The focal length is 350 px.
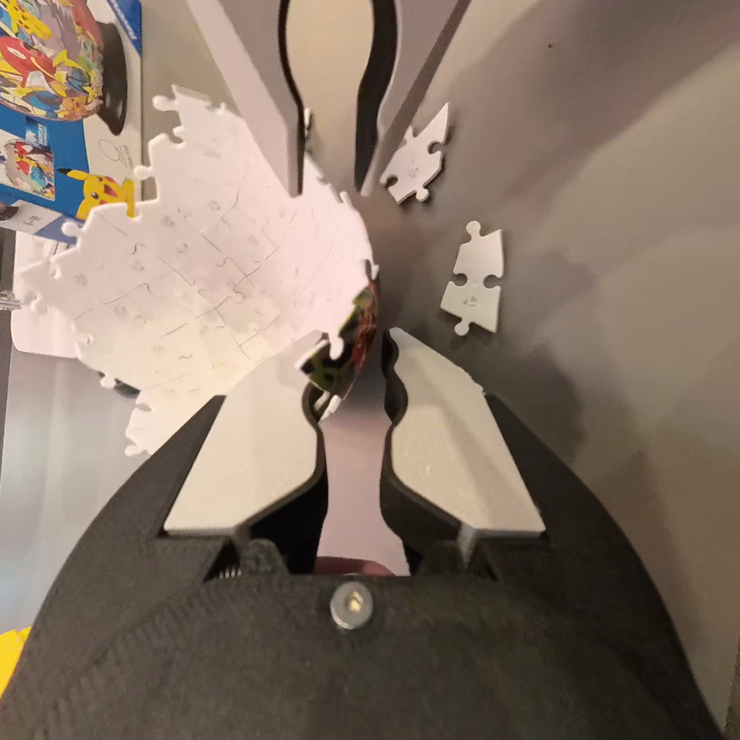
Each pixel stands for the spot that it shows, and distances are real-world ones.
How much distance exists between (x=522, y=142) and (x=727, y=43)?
6.0 cm

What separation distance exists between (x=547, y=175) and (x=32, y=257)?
43.9 cm

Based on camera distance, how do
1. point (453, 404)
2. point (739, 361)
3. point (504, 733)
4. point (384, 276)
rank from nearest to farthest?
point (504, 733) < point (453, 404) < point (739, 361) < point (384, 276)

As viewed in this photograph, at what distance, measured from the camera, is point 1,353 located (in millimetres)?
377

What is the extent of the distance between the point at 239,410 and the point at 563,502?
74mm

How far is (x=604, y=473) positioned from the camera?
0.129 m

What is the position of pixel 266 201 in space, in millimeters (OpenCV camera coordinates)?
(-43, -70, 141)

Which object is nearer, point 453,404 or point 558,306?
point 453,404

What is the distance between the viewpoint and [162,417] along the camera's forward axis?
0.148m

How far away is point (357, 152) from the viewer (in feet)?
0.328

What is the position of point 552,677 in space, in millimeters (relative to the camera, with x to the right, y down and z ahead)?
(22, 37, 44)

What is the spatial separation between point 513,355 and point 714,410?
0.060m

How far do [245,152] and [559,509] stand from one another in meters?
0.152

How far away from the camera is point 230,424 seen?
3.28 inches

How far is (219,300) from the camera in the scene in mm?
165

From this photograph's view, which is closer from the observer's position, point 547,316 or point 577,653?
point 577,653

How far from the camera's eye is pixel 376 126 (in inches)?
3.44

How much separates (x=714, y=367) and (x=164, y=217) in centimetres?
21.0

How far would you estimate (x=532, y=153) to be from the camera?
13.8 cm

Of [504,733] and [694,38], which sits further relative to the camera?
[694,38]

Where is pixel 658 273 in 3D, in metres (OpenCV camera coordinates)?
(0.097, -0.033, 0.121)

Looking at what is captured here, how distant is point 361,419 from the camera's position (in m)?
0.172

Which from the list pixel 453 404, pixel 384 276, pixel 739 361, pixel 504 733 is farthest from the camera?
pixel 384 276
